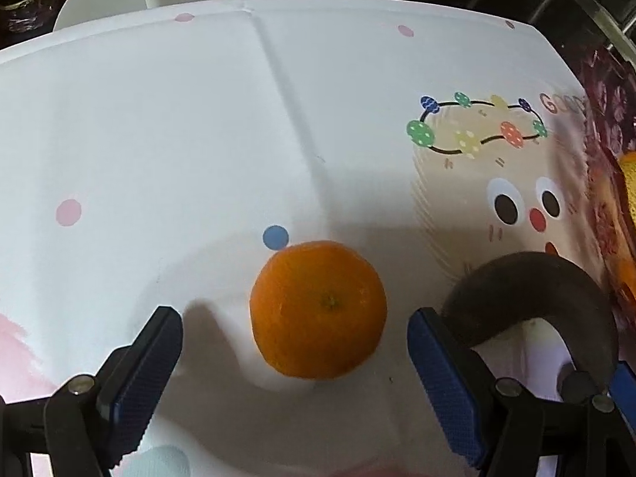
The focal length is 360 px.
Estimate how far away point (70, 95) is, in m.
0.15
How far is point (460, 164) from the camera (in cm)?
17.8
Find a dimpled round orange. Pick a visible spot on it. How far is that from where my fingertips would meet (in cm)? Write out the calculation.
Where the fingertips would meet: pixel (290, 313), depth ≈ 13.1 cm
Dimpled round orange: pixel (316, 296), depth ≈ 10.4 cm
Ahead = object depth - fingertip depth = 10.4 - 13.1 = -2.7 cm
Right of the fingertips ≈ 0.8 cm
Down from the fingertips ≈ -1.2 cm
Total distance = sqrt(ahead^2 + right^2 + down^2) = sqrt((-2.7)^2 + 0.8^2 + (-1.2)^2) = 3.1 cm
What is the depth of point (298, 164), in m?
0.16
